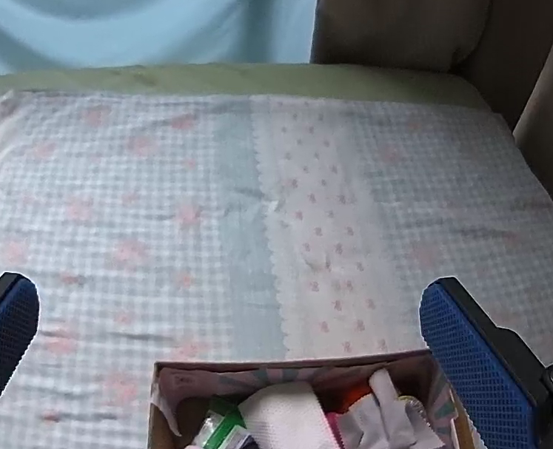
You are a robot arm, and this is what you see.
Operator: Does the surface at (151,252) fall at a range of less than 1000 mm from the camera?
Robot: yes
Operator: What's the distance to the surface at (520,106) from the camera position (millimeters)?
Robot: 1023 mm
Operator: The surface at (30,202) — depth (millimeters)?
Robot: 642 mm
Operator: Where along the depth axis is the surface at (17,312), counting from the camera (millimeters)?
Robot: 103 mm
